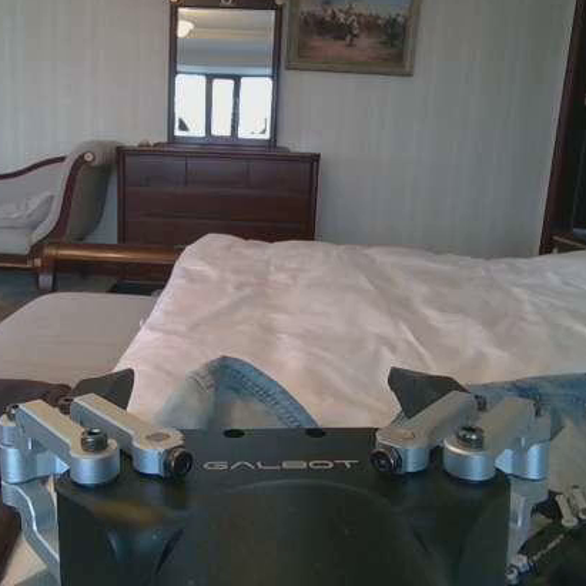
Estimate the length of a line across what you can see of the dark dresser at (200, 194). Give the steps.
Actual size ≈ 113.4 cm
Edge pixels: (119, 194), (315, 194)
Apparent size = 315 - 119 = 196 px
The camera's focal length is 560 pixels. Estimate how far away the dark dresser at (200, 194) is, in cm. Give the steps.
Depth = focal length · actual size / apparent size = 560 · 113.4 / 196 = 324.0 cm
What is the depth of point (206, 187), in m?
3.245
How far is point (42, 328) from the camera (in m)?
1.433
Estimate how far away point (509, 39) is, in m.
3.533
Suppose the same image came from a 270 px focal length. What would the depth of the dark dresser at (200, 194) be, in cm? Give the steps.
Depth = focal length · actual size / apparent size = 270 · 113.4 / 196 = 156.2 cm
